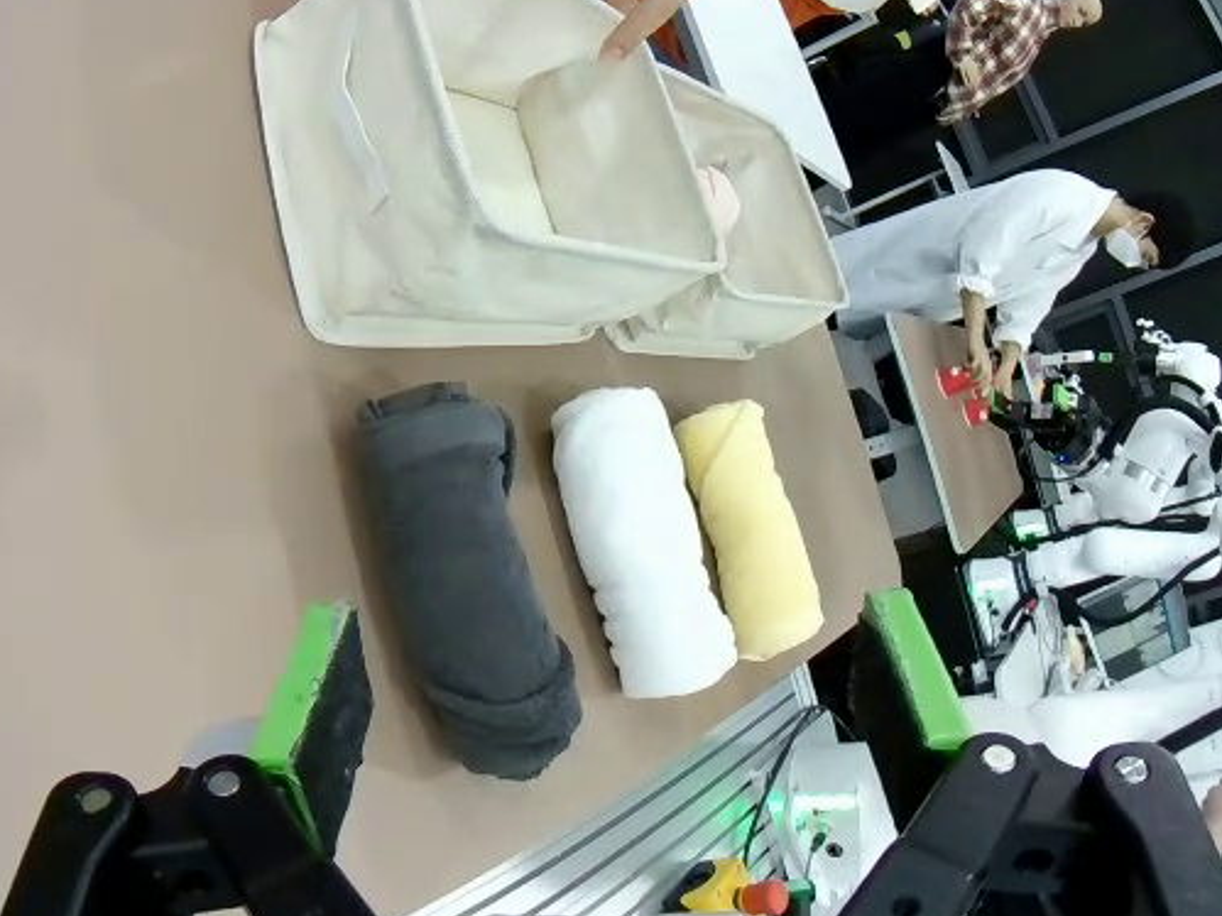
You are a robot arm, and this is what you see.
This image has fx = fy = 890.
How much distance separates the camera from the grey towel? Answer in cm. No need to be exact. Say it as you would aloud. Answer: forty-three centimetres
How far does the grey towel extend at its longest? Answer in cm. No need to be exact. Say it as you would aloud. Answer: twenty-one centimetres
